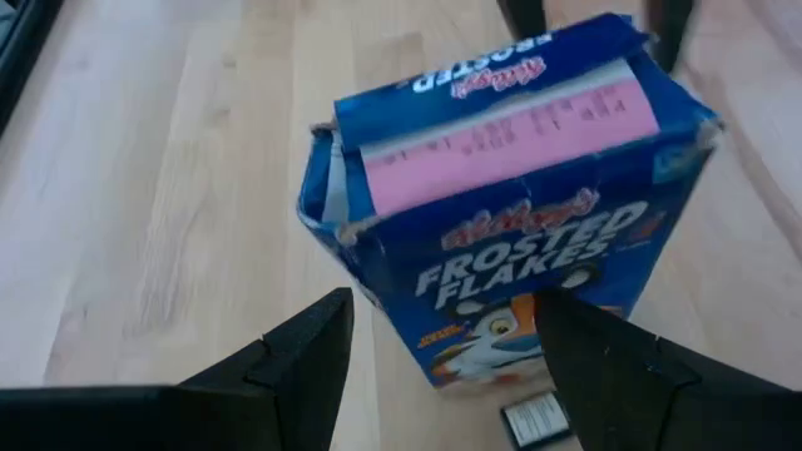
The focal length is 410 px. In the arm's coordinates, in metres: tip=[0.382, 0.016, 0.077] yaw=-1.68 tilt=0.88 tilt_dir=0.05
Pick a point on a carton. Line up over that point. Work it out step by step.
Carton: at (503, 214)
Going straight down, the gripper lands at: (442, 300)
Gap right in the picture ~ 0.016 m
Gap up in the picture ~ 0.000 m
Picture right, in the arm's axes = (cos(yaw), sin(yaw)) = (cos(-1.68), sin(-1.68)) = (-0.109, -0.994)
Picture up, in the arm's axes = (-sin(yaw), cos(yaw)) = (0.994, -0.109)
Move = gap right * picture right + gap up * picture up = 0.016 * (-0.109, -0.994) + 0.000 * (0.994, -0.109) = (-0.002, -0.016) m
New position = tip + move = (0.382, 0.016) + (-0.002, -0.016) = (0.380, 0.000) m
Distance to move = sqrt((-0.002)**2 + (-0.016)**2) = 0.016 m
Lined up to begin with (within 0.02 m)? 0.016 < 0.02, so yes
